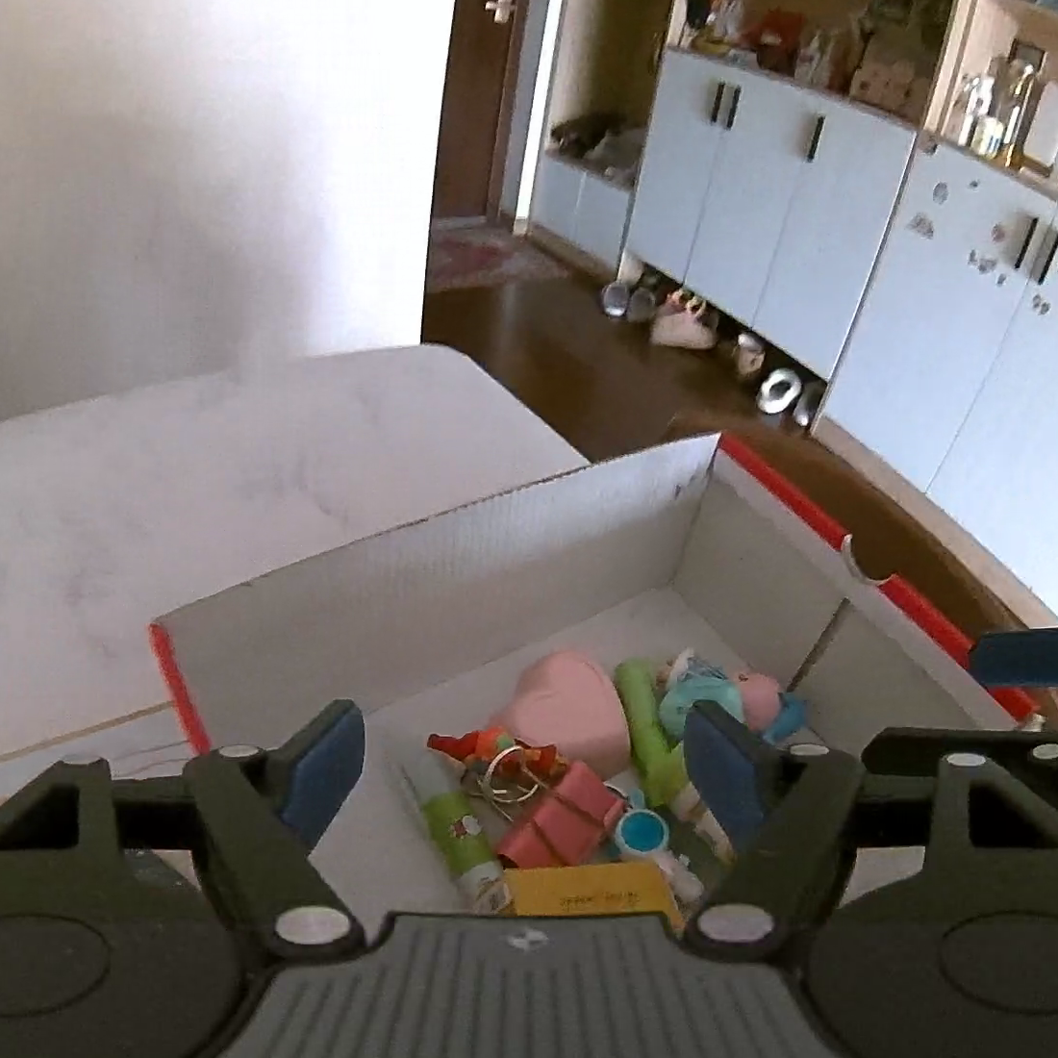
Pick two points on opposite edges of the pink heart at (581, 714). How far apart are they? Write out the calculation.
True size ≈ 5.8 cm
Opposite edges: (519, 677), (629, 743)
Size in pixels = √((629 − 519)² + (743 − 677)²) = 128 px
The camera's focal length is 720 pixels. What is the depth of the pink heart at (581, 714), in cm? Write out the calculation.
Depth = focal length × true size / size in pixels = 720 × 5.8 / 128 = 32.6 cm
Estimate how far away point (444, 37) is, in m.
0.929
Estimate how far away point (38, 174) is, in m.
0.733
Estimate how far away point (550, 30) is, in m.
2.200
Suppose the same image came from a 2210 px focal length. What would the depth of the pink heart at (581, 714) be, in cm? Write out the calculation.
Depth = focal length × true size / size in pixels = 2210 × 5.8 / 128 = 100.1 cm
